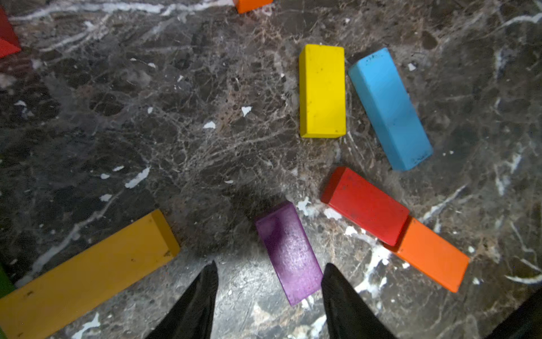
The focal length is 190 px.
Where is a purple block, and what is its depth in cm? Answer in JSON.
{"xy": [288, 252], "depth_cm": 12.9}
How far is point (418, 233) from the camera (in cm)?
14.4
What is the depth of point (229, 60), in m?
0.140
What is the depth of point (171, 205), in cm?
13.0
